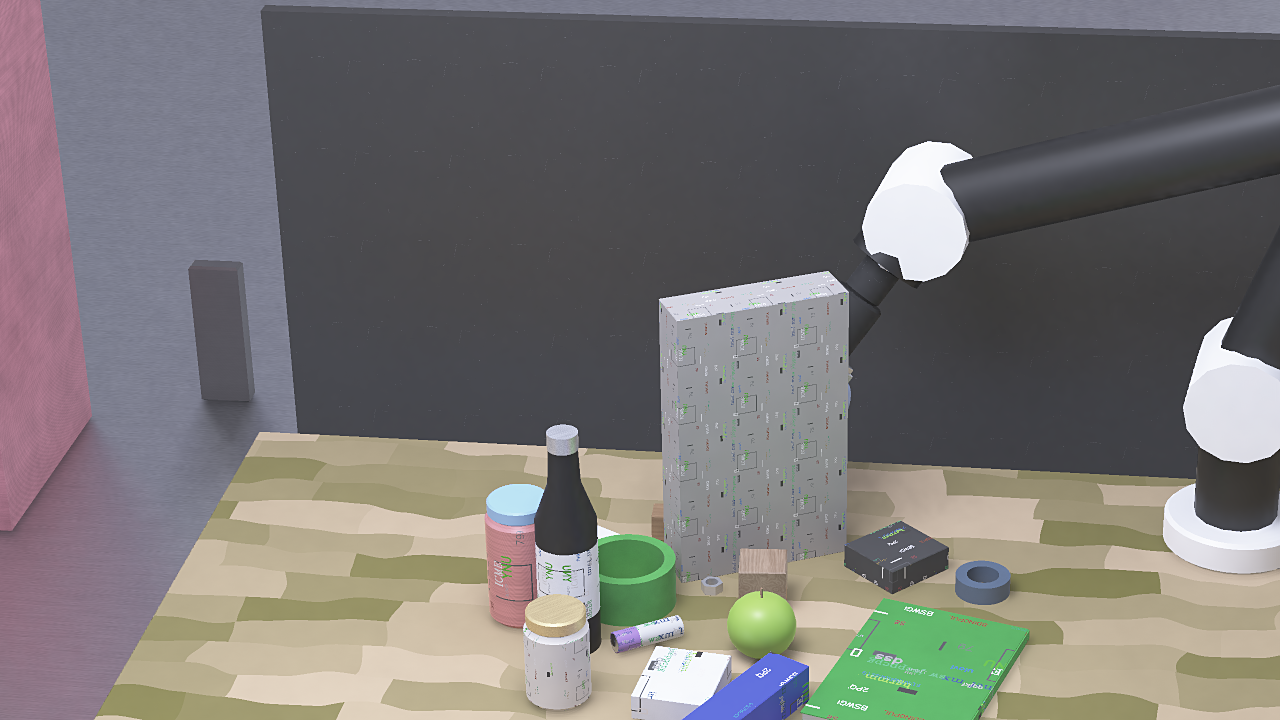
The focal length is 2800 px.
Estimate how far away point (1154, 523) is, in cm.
289.8
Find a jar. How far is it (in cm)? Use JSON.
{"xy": [557, 652], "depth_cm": 257.5}
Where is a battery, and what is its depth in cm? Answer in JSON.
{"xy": [647, 634], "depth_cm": 269.7}
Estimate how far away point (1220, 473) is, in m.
2.79
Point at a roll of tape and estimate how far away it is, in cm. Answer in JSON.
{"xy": [982, 582], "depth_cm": 280.0}
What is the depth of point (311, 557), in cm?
287.6
